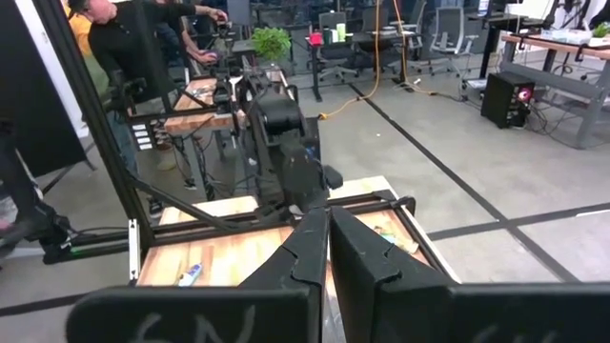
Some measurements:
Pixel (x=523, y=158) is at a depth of 2.82 m.
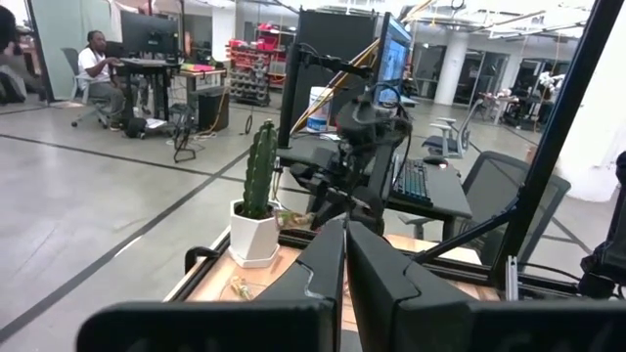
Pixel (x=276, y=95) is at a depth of 5.57 m.
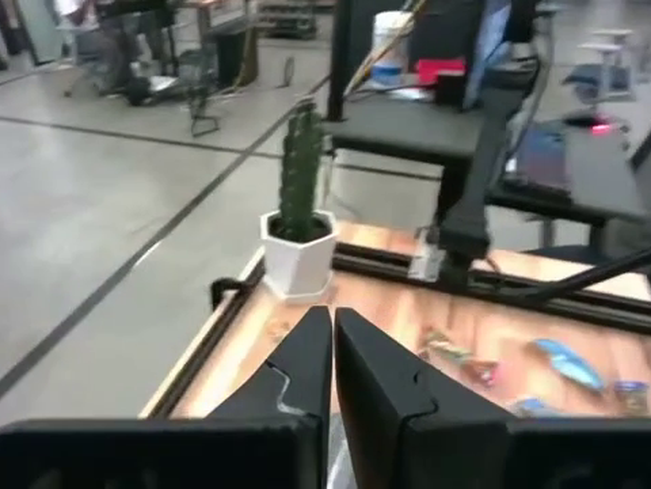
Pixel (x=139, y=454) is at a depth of 0.03 m.
